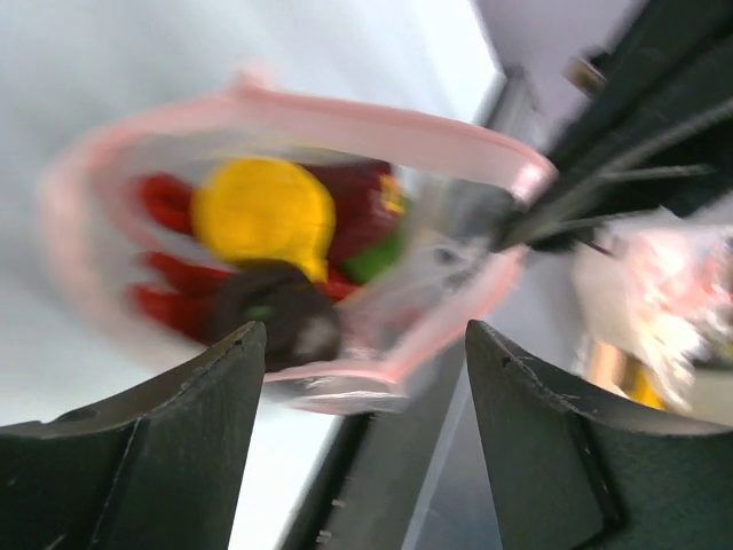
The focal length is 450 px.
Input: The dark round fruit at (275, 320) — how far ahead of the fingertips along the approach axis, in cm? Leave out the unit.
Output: 2.6
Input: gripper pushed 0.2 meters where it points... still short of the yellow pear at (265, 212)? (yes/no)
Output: no
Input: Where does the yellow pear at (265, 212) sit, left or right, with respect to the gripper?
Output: left
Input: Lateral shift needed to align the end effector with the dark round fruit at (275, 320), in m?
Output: left 0.038
